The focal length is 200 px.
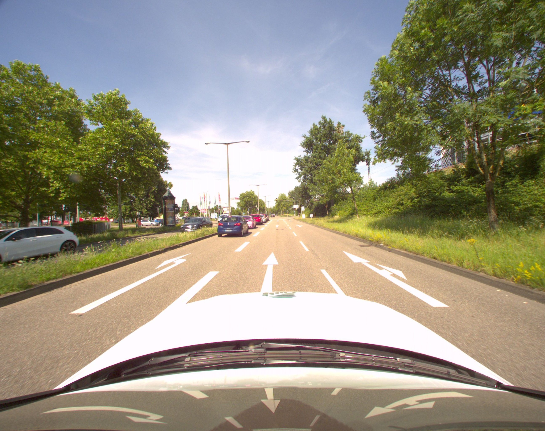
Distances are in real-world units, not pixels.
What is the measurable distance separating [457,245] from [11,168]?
28.8 m

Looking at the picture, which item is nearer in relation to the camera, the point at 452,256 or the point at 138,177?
the point at 452,256

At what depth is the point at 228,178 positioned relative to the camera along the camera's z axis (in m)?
24.0

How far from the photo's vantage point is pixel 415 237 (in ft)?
28.1

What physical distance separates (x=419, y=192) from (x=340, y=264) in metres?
16.4

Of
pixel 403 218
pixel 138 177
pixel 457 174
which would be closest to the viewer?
pixel 403 218

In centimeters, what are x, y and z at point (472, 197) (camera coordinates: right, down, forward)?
(1199, -103, 1243)

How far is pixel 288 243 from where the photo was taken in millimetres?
10453

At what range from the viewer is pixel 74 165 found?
631 inches

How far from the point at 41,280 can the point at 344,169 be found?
2022 centimetres

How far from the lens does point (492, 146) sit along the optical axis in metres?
8.22

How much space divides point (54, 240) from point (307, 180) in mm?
37570

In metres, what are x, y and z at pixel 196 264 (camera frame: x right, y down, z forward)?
(-2.46, 1.52, 6.27)

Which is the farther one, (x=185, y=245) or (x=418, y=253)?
(x=185, y=245)

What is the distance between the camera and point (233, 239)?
12.5 metres

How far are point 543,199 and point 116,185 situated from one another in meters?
28.6

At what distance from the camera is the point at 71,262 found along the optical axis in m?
4.92

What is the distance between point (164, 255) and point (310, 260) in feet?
18.3

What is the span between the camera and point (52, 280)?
4366 mm

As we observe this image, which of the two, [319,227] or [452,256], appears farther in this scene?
[319,227]

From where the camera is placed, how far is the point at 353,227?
46.1 ft

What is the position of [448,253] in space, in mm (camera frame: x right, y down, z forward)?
(4714, 1058, 5574)

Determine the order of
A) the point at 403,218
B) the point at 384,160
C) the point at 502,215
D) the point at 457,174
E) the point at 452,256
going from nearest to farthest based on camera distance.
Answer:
the point at 452,256
the point at 384,160
the point at 502,215
the point at 403,218
the point at 457,174
